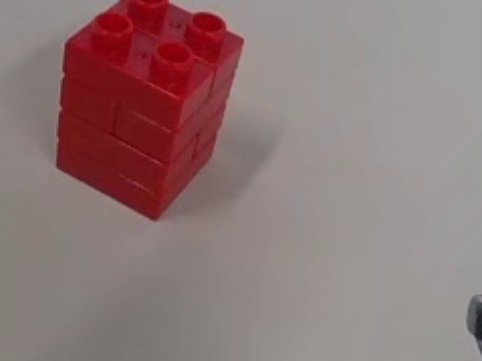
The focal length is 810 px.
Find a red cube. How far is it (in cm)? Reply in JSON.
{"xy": [148, 97], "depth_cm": 17.1}
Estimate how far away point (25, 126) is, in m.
0.20
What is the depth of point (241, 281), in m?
0.18
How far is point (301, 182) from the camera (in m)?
0.20
